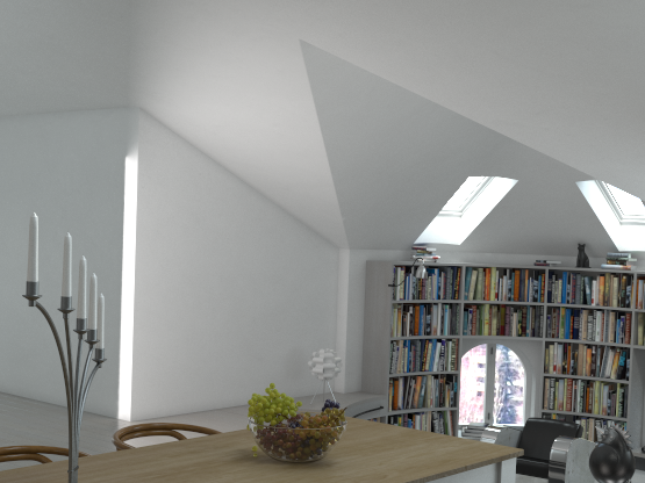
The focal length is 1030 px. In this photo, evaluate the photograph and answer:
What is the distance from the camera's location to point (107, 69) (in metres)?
8.04

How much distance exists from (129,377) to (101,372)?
0.38m

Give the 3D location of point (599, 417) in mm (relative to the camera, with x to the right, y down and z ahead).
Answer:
(2925, 1861, 10752)

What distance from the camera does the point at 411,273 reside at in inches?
421

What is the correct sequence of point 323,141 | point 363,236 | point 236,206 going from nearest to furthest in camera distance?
1. point 323,141
2. point 236,206
3. point 363,236

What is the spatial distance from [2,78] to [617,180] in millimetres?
5200

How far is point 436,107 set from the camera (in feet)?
27.2

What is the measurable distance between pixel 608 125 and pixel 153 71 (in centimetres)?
339

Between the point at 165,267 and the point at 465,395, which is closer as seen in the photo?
the point at 165,267

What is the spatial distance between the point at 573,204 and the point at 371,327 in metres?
2.41

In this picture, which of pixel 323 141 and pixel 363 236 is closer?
pixel 323 141

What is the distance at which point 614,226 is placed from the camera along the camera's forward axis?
10772 mm

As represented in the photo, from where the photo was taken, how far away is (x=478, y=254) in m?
11.3

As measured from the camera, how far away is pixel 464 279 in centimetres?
1093

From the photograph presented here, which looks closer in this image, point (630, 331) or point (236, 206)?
point (236, 206)

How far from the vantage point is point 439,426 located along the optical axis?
10.9 meters

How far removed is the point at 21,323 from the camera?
9659 mm

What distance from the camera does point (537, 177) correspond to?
10.1 m

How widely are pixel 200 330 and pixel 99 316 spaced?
5.78 metres

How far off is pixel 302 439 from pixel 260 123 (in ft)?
15.8

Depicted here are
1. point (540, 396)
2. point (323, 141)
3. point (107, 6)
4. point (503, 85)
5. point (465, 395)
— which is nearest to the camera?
point (503, 85)

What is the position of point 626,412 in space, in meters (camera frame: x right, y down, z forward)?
(3.18, 1.79, 10.60)

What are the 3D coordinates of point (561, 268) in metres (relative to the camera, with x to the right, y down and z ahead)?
(2.56, 0.29, 10.93)
